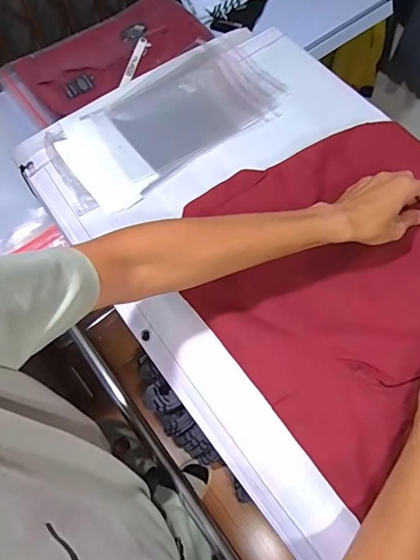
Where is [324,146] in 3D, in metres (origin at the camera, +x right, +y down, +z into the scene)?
(0.160, -0.189, 0.588)

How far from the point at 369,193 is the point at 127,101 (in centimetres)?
39.6

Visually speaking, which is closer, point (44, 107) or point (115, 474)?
point (115, 474)

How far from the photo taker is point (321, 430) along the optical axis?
1.465 feet

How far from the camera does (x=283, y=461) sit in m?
0.447

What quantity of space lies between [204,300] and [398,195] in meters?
0.258

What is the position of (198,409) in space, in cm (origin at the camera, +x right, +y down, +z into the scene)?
(-1.2, 14.2, 49.1)

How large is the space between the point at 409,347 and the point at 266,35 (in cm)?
54.6

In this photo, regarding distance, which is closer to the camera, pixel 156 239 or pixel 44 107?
pixel 156 239

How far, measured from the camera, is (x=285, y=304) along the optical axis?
1.677 feet

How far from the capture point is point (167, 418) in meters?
1.305

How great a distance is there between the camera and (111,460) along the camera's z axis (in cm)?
40.8

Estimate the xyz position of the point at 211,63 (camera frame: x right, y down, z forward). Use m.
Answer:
(0.003, -0.355, 0.675)

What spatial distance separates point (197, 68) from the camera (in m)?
0.669

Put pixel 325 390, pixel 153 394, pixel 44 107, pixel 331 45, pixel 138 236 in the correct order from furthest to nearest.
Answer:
1. pixel 153 394
2. pixel 331 45
3. pixel 44 107
4. pixel 325 390
5. pixel 138 236

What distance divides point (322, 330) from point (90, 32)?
2.455 feet

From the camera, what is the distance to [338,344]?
492mm

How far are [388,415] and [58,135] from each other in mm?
566

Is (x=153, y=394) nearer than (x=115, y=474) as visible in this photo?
No

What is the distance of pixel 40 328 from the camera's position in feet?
1.022

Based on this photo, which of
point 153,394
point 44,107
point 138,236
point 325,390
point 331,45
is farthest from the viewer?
point 153,394

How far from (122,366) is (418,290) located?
46.44 inches

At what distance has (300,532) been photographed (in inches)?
17.19
